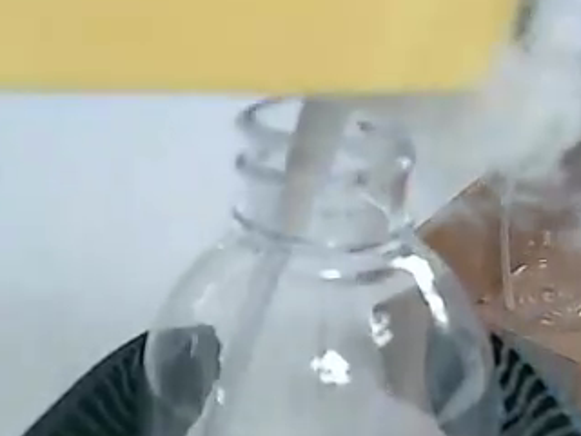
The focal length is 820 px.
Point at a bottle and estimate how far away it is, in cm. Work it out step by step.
Pixel: (320, 429)
Edges: (150, 383), (491, 371)
Apparent span = sqrt((491 - 150)^2 + (383 - 371)^2) = 341 px
Physical span ≈ 4.5 cm
Distance = focal length * physical span / apparent span = 820 * 4.5 / 341 = 10.8 cm
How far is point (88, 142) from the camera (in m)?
0.478
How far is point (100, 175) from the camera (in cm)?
44.3
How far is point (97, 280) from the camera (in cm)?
36.7
